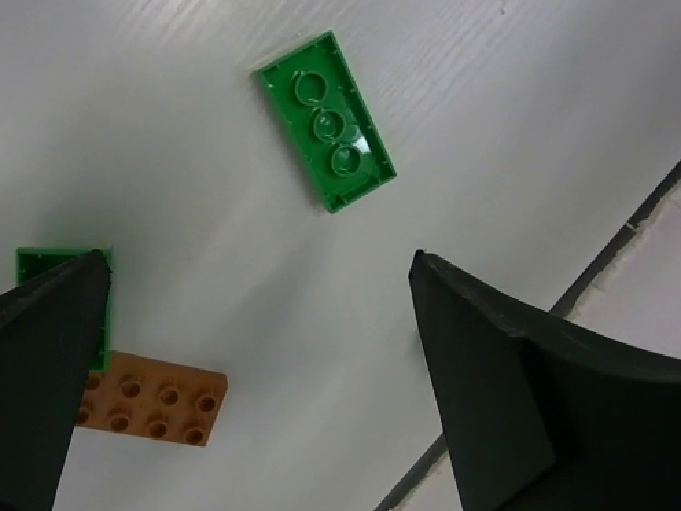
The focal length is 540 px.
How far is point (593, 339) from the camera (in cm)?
8.3
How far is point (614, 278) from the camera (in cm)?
26.6
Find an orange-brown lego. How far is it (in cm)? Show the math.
Location: (153, 399)
Opposite edges: (145, 435), (161, 361)
Span in pixels = sqrt((161 - 145)^2 + (435 - 361)^2) = 76 px
Real span ≈ 3.1 cm
Distance = focal length * real span / span in pixels = 540 * 3.1 / 76 = 22.0 cm
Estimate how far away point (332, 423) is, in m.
0.256
